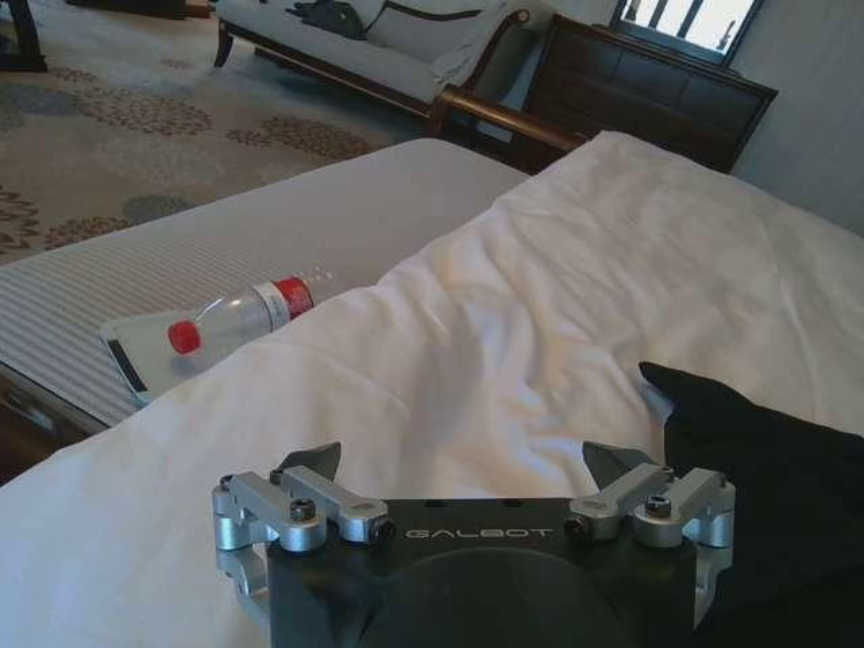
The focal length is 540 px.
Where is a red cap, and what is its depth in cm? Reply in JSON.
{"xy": [184, 336], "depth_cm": 52.2}
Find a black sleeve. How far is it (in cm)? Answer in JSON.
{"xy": [768, 459], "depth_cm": 34.4}
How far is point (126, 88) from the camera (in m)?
2.374
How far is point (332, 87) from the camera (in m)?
3.237
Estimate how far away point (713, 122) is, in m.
2.564
